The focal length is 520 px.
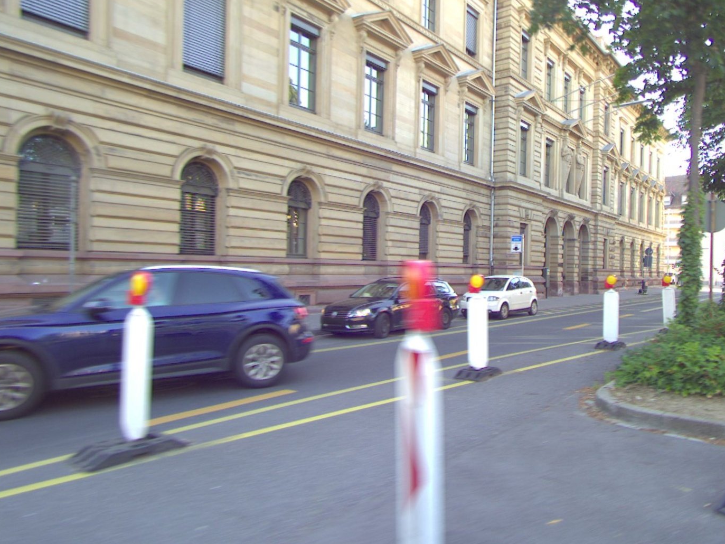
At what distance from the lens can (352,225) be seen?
18.6m

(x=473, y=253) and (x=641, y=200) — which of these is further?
(x=641, y=200)

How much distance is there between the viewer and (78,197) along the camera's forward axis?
41.3 feet

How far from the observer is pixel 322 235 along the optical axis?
17.5 metres

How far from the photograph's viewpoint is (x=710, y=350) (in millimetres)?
5729

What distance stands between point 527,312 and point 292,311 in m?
12.0

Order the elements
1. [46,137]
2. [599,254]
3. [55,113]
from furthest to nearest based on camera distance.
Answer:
[599,254]
[46,137]
[55,113]

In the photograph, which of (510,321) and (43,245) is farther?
(510,321)

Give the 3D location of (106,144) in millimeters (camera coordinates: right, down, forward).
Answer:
(-5822, -2821, 12641)

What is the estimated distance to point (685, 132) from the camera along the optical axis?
6690 millimetres

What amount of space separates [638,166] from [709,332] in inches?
1918

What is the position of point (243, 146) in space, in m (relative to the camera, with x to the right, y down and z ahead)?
(-3.34, -3.45, 15.27)

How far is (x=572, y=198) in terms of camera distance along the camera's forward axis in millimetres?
31996

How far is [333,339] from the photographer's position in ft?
36.5

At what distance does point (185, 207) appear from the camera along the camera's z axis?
48.1ft

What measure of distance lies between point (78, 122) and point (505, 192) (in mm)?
18705

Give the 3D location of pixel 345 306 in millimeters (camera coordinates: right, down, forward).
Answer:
(-390, 791, 12768)

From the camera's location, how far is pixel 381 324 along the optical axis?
42.9 ft

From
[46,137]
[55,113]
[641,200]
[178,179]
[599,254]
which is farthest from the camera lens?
[641,200]

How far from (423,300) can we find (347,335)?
32.1ft

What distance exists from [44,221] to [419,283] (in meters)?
12.5

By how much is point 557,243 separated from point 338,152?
18.6 meters

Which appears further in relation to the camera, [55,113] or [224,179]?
[224,179]
